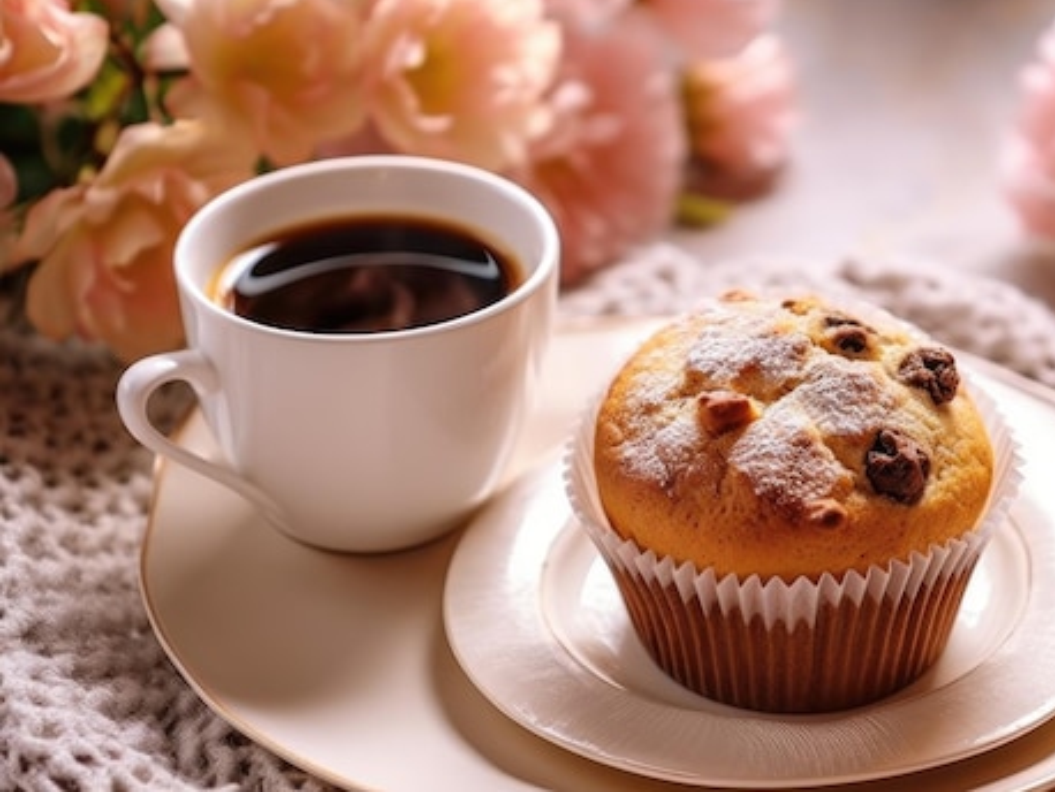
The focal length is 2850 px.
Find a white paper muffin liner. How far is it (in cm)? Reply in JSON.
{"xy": [795, 613], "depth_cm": 50.8}
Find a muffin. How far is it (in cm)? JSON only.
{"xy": [791, 500], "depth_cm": 49.9}
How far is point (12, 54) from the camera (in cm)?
58.3
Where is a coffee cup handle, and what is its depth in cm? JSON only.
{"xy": [160, 440], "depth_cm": 54.0}
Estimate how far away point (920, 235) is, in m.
0.748
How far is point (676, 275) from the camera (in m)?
0.667
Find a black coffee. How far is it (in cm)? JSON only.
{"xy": [365, 275], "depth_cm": 56.8}
